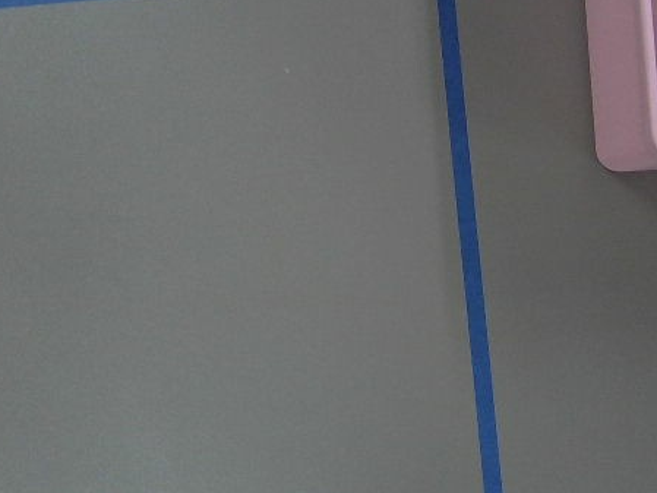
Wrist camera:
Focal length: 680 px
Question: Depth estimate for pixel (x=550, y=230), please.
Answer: 14.3 in

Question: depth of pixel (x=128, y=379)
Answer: 15.0 in

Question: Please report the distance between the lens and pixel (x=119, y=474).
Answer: 15.0 in

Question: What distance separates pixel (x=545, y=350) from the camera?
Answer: 14.3 in

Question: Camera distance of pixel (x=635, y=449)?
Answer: 14.1 in

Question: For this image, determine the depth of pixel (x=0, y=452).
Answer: 15.2 in

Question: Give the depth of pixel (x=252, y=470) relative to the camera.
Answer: 14.8 in

